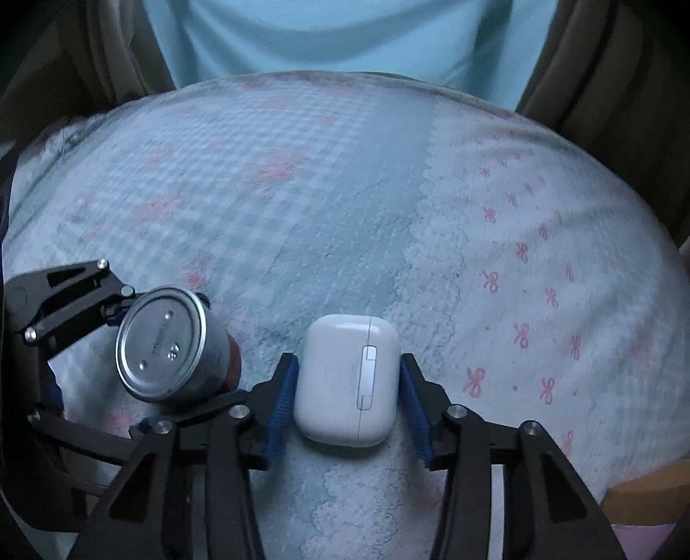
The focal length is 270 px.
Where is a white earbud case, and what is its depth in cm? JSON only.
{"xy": [347, 381], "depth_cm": 9.3}
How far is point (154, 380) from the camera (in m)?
0.08
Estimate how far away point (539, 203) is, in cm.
16.5
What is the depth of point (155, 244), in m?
0.14
